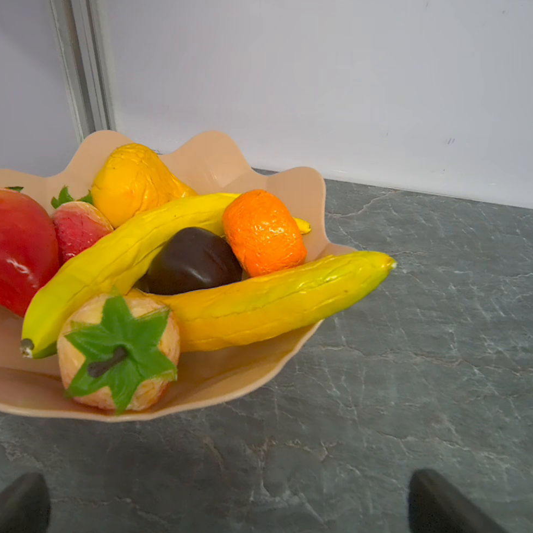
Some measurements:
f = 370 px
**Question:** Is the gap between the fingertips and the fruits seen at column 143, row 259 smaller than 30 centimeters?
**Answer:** yes

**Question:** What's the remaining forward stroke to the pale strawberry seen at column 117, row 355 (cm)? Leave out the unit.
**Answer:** 4.5

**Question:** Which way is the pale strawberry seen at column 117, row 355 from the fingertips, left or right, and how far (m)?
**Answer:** left 0.036

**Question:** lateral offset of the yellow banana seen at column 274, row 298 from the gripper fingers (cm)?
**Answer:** right 2.7

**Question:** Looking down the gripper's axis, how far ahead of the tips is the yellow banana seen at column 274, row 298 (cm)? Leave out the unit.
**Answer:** 8.9

